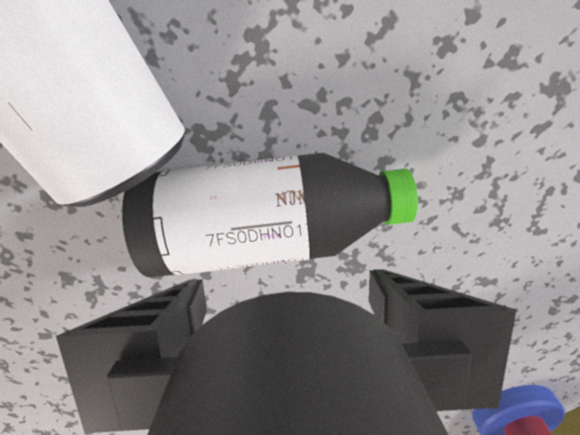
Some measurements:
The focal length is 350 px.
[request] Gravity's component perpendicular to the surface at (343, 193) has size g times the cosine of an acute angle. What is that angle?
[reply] 50 deg.
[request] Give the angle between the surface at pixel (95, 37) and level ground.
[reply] 62 deg.
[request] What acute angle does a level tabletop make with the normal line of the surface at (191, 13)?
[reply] 90 deg.
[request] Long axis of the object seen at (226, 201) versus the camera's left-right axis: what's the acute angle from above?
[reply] 5 deg.
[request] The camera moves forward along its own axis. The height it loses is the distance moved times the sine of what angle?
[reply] 56 deg.
